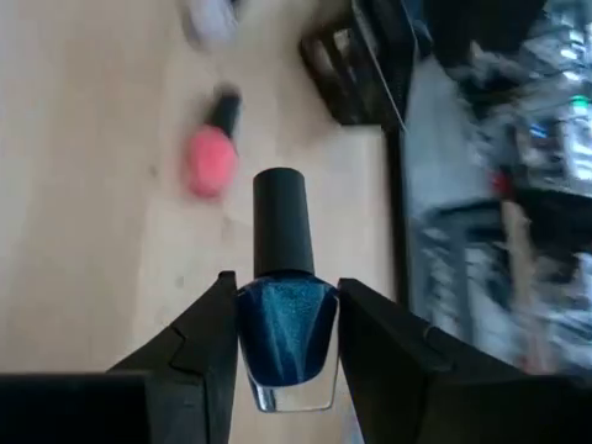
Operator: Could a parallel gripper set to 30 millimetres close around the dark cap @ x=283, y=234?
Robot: Yep
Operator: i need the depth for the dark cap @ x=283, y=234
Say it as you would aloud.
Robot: One hundred two millimetres
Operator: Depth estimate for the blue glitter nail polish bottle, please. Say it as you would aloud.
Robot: Ninety millimetres
